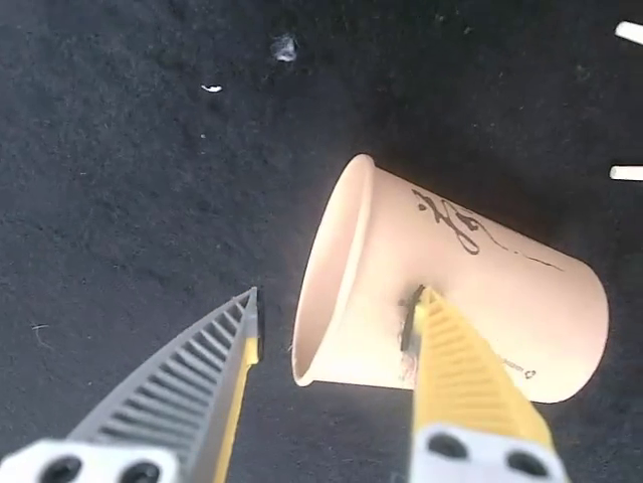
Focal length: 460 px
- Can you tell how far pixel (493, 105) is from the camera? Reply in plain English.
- Close to 151 mm.
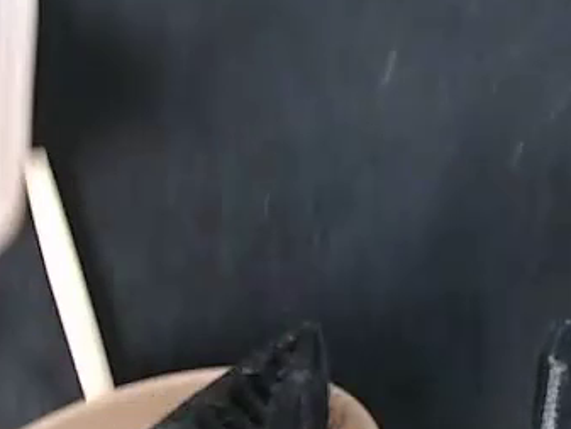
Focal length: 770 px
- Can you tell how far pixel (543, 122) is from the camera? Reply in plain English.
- Close to 134 mm.
